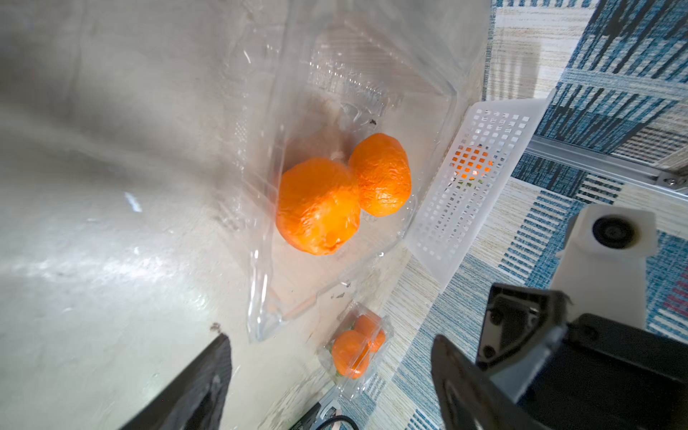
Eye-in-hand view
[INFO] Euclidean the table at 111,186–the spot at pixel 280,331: 20.8cm
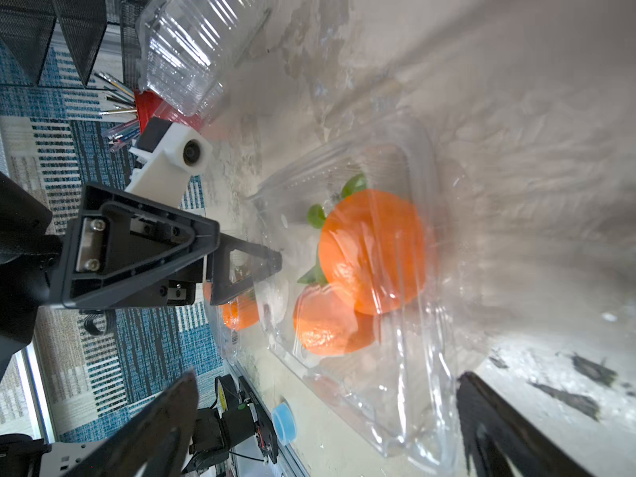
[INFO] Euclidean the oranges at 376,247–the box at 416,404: 11.9cm
